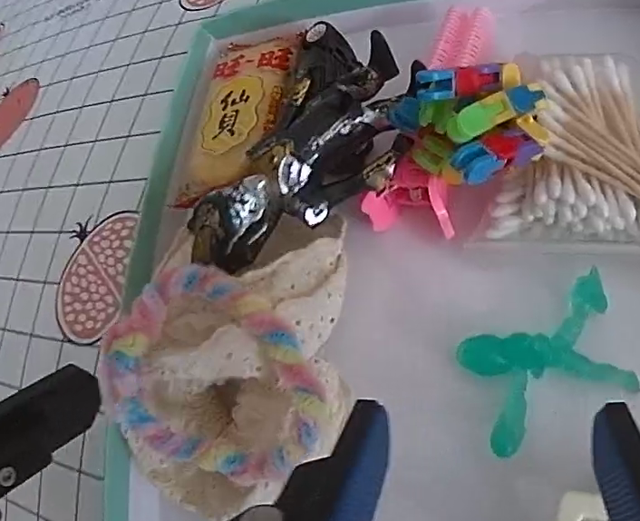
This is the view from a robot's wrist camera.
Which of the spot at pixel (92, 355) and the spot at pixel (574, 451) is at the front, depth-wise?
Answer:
the spot at pixel (574, 451)
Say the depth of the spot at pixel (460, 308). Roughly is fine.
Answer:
around 0.19 meters
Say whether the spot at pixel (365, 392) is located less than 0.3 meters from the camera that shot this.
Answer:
yes
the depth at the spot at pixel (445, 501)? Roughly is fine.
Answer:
around 0.17 meters
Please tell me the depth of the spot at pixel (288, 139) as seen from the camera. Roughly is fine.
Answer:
around 0.19 meters
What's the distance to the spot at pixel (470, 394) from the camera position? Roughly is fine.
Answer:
around 0.18 meters
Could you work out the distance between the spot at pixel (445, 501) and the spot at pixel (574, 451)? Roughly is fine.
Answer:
around 0.05 meters
